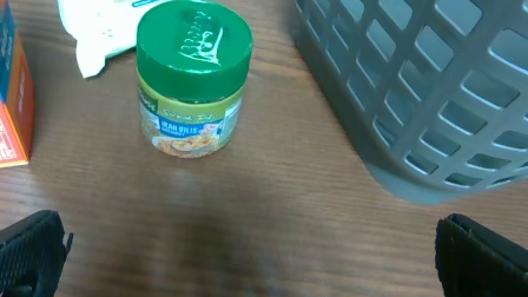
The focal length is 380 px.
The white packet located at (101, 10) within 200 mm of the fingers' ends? No
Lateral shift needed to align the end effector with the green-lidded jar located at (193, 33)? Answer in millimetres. Close to 31 mm to the left.
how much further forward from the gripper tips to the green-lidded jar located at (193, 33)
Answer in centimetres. I'd say 13.8 cm.
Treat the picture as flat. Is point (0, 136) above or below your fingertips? In the picture, point (0, 136) is above the fingertips.
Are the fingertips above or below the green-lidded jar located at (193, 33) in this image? In the image, the fingertips are below the green-lidded jar located at (193, 33).
